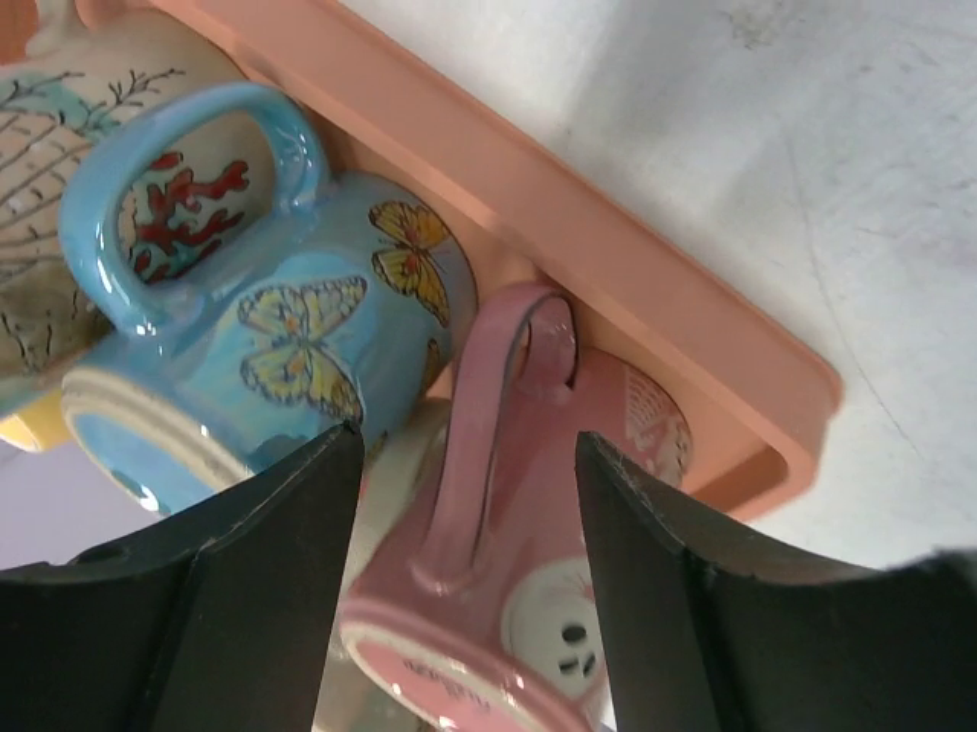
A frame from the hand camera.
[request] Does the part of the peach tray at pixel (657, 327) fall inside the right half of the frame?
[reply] Yes
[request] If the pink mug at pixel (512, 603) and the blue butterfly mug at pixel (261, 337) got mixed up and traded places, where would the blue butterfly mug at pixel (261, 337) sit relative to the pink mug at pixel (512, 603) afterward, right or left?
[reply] Right
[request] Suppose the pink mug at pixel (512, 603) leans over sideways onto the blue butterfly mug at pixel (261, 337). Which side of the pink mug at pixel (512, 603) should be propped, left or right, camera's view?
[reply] Left
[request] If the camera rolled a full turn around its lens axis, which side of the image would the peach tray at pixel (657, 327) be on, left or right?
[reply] Right
